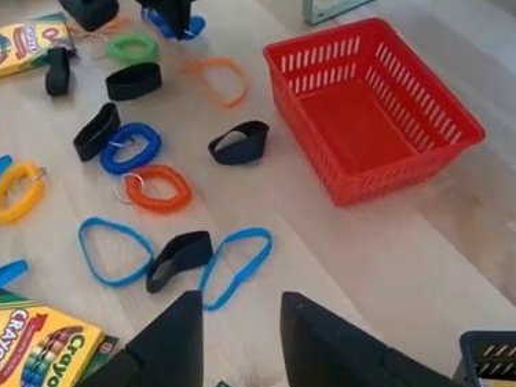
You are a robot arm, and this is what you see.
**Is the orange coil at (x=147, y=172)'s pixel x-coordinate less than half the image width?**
Yes

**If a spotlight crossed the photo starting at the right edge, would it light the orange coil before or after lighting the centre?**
After

